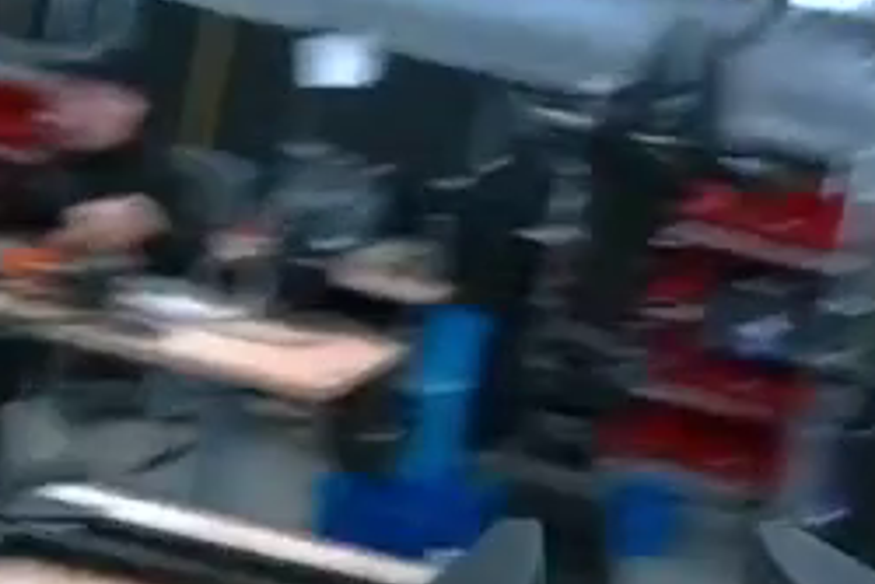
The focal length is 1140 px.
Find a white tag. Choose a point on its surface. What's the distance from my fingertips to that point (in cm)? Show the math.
Where the fingertips would meet: at (650, 583), depth ≈ 11.0 cm
White tag: at (337, 57), depth ≈ 421.1 cm
Ahead = object depth - fingertip depth = 421.1 - 11.0 = 410.1 cm
Right of the fingertips ≈ -78.1 cm
Down from the fingertips ≈ -124.0 cm
Distance = √(ahead² + right² + down²) = √(410.1² + (-78.1)² + (-124.0)²) = 435.5 cm
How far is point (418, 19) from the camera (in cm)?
440.2
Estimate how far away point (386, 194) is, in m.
4.168
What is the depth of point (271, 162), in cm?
410.3
